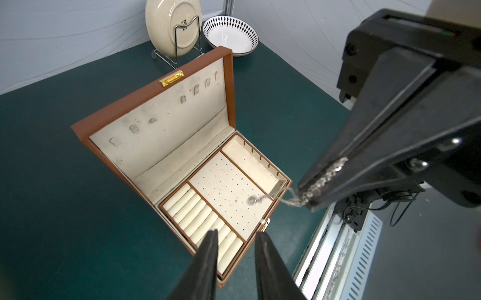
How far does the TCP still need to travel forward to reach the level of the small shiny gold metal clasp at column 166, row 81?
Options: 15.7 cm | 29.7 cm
15.7 cm
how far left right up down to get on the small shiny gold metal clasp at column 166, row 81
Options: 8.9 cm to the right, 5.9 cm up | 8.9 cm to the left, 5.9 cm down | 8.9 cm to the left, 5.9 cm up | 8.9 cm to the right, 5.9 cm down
8.9 cm to the left, 5.9 cm up
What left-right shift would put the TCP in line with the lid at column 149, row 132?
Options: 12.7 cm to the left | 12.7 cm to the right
12.7 cm to the left
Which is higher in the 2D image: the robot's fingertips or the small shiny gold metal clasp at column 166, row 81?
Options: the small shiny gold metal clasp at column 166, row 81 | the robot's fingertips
the small shiny gold metal clasp at column 166, row 81
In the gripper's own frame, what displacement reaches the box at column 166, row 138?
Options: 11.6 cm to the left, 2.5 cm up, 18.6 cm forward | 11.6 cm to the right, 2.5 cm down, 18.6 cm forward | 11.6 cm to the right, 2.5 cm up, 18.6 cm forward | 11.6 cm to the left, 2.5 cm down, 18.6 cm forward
11.6 cm to the left, 2.5 cm down, 18.6 cm forward
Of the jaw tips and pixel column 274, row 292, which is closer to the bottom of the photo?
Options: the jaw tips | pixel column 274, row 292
pixel column 274, row 292
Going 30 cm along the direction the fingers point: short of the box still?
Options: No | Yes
No
